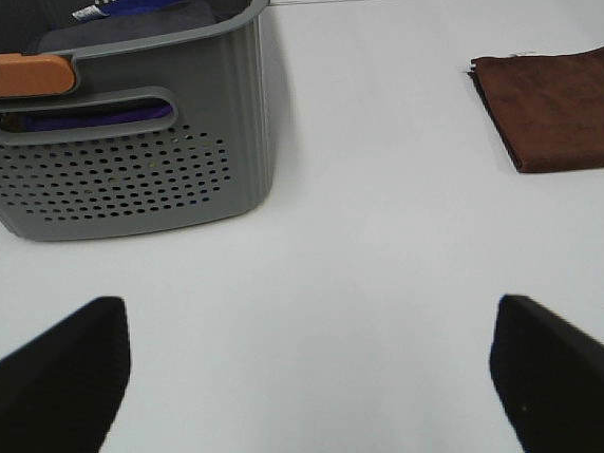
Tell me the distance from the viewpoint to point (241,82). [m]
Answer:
0.325 meters
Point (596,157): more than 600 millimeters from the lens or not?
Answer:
No
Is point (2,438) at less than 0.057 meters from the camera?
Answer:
No
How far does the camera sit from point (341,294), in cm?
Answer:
39.7 centimeters
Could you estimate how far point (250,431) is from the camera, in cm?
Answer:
34.3 centimeters
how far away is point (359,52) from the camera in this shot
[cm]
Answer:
57.4 centimeters
